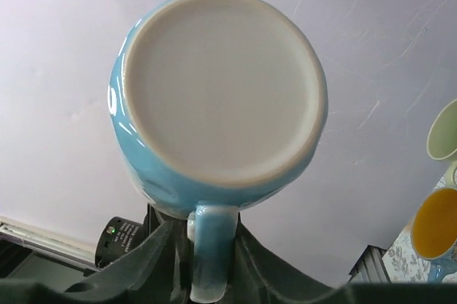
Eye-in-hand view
remaining stroke from the fingertips to the mug seen at <220, 94> (mm) ... 13
the mug seen at <220, 94> sideways correction (mm) ... right 7
